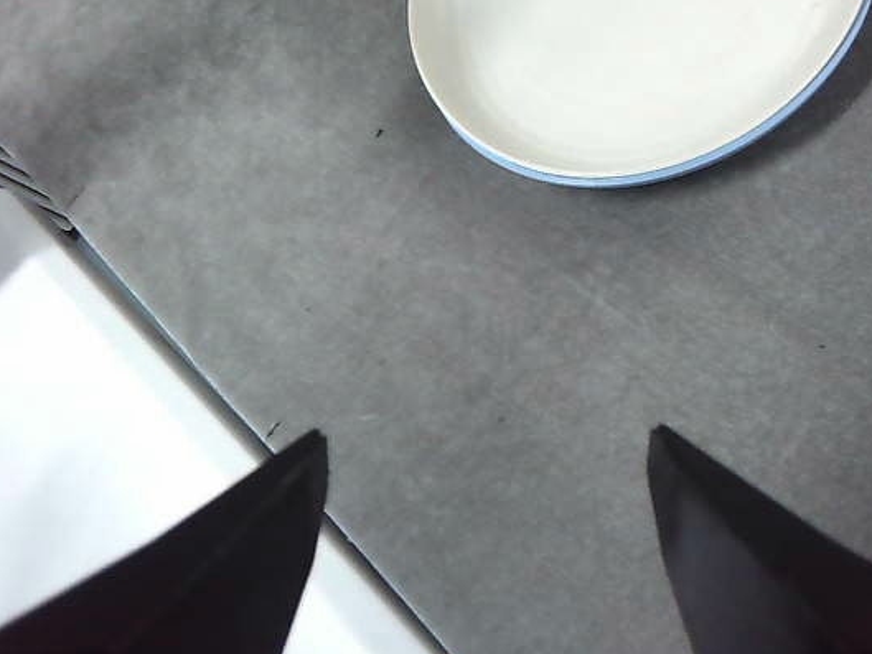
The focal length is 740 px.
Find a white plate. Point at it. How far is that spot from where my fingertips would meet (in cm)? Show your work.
Where the fingertips would meet: at (490, 452), depth ≈ 12.3 cm
White plate: at (645, 20), depth ≈ 34.3 cm
Ahead = object depth - fingertip depth = 34.3 - 12.3 = 22.0 cm
Right of the fingertips ≈ 7.3 cm
Down from the fingertips ≈ -14.7 cm
Straight-line distance = √(ahead² + right² + down²) = √(22.0² + 7.3² + (-14.7)²) = 27.4 cm
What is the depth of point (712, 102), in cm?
31.2
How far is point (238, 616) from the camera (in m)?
0.089
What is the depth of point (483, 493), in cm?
30.3
